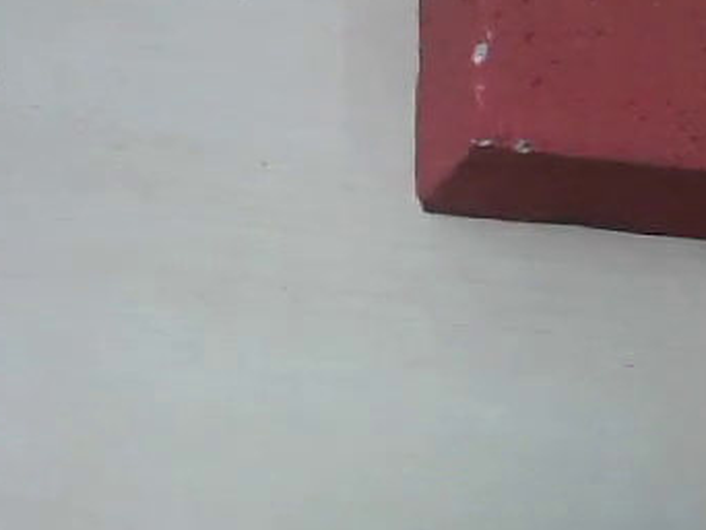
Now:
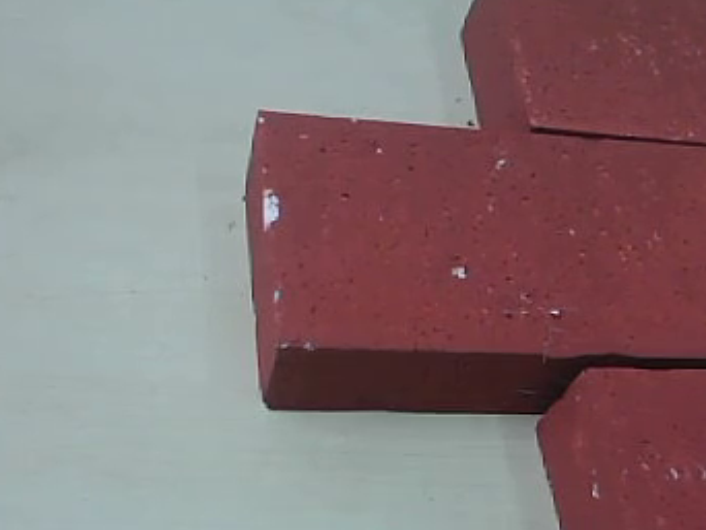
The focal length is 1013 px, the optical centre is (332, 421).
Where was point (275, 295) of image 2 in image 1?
[479, 50]
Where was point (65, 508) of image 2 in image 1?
[134, 339]
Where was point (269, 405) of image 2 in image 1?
[427, 205]
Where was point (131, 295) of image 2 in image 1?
out of view
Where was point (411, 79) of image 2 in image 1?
out of view
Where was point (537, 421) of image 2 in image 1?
out of view
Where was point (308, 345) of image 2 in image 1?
[521, 145]
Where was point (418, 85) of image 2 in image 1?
out of view
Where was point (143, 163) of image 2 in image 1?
out of view
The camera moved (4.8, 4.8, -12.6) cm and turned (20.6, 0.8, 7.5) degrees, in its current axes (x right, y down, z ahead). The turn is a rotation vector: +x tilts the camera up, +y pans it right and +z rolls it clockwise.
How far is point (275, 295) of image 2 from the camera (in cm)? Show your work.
Match in image 1: (479, 50)
Lens distortion: small
Without the rotation = (479, 50) rotated by (-20.6, -0.8, -7.5) degrees = (432, 415)
Disparity in x = 432 - 275 = 157 px
Pixels from centre = 432 - 332 = 100 px
Depth = (focal length · move right - pixels from centre · move ahead) / disparity = (1013 · 4.8 - 100 · (-12.6)) / 157 = (4862.4 - (-1260)) / 157 = 6122.4 / 157 = 39.0 cm
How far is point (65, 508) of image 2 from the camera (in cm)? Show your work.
Match in image 1: (134, 339)
Lens distortion: small
Without the rotation = (134, 339) rotated by (-20.6, -0.8, -7.5) degrees = (126, 740)
Disparity in y = 740 - 508 = 232 px
Pixels from centre = 740 - 421 = 319 px
Depth = (focal length · move down - pixels from centre · move ahead) / disparity = (1013 · 4.8 - 319 · (-12.6)) / 232 = (4862.4 - (-4019.4)) / 232 = 8881.8 / 232 = 38.3 cm
